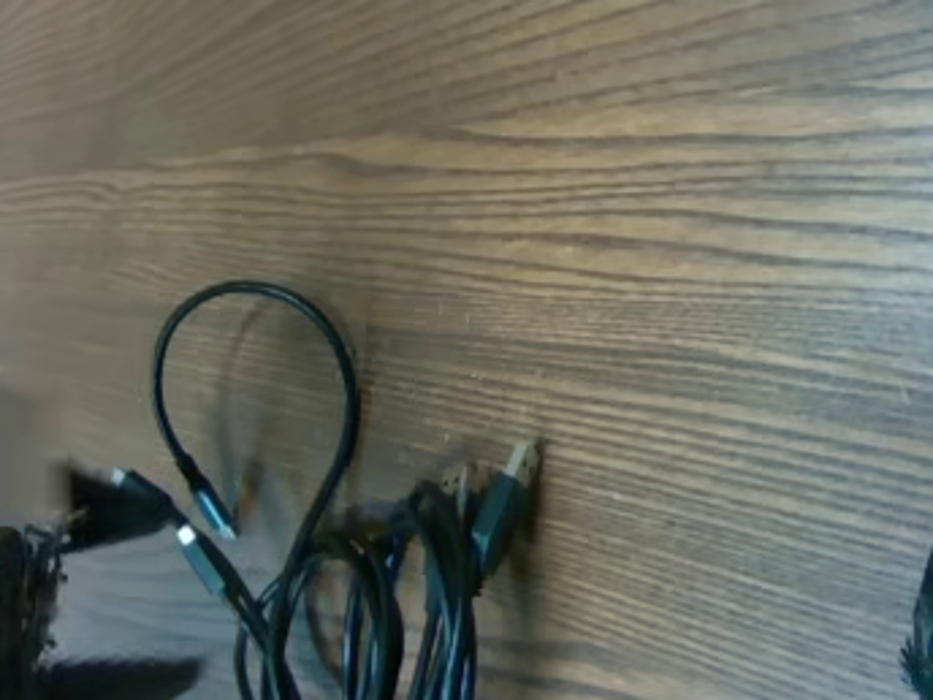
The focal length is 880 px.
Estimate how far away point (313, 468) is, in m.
0.360
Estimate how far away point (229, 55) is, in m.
0.413
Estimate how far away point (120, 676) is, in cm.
24.8
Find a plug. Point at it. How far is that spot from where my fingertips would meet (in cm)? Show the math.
Where the fingertips would meet: pixel (492, 580), depth ≈ 9.5 cm
Plug: pixel (505, 503), depth ≈ 27.8 cm
Forward = object depth - fingertip depth = 27.8 - 9.5 = 18.3 cm
Right of the fingertips ≈ 0.4 cm
Down from the fingertips ≈ 4.3 cm
Straight-line distance = √(forward² + right² + down²) = √(18.3² + 0.4² + 4.3²) = 18.8 cm
